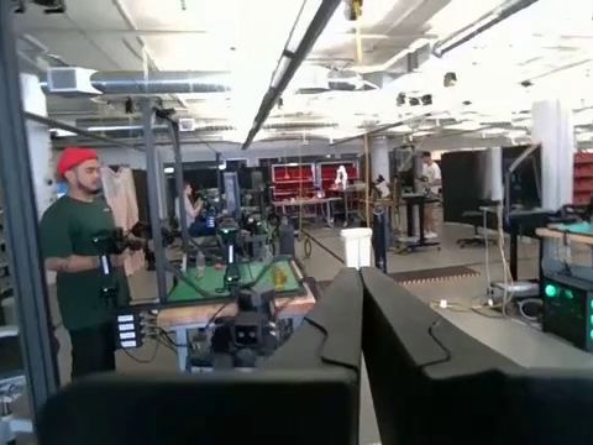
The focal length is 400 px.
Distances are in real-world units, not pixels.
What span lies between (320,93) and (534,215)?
312.4 centimetres

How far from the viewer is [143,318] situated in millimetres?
2093

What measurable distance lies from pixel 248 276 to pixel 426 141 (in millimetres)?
4306

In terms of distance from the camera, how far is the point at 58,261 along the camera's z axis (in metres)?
2.017

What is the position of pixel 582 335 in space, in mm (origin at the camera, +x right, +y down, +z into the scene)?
(2219, 877, 2984)

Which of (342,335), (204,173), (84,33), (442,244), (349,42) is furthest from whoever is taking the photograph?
(442,244)

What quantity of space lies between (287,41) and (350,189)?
321.9cm

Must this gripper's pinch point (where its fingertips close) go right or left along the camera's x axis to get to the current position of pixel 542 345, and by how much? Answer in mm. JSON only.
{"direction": "right", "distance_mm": 1953}

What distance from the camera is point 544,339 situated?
3.179 m

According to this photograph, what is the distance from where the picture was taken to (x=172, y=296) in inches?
89.28

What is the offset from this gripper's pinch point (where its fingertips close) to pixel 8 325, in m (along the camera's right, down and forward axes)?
(-1.572, 0.540, 2.101)

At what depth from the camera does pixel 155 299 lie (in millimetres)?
2194

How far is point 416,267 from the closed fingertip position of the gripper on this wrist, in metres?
5.656

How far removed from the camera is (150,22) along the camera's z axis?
12.330ft

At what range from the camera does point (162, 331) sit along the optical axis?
81.32 inches

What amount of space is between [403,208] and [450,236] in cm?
131.5

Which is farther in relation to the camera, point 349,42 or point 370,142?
point 370,142

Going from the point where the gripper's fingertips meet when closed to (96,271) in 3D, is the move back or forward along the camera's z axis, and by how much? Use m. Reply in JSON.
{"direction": "forward", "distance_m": 1.969}

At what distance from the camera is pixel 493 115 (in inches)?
212.53

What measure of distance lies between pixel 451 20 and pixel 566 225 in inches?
95.94

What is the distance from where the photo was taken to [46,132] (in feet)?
16.299

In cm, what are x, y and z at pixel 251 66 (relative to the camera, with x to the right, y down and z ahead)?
(-53.3, -187.0, 477.2)

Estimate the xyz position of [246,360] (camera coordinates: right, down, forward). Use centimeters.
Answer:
(-8.0, 22.3, 65.2)

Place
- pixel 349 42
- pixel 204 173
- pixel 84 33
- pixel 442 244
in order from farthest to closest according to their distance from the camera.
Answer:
pixel 442 244, pixel 204 173, pixel 349 42, pixel 84 33

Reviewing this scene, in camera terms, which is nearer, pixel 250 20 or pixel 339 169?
pixel 250 20

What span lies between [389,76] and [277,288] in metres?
4.189

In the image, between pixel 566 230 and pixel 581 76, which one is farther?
pixel 581 76
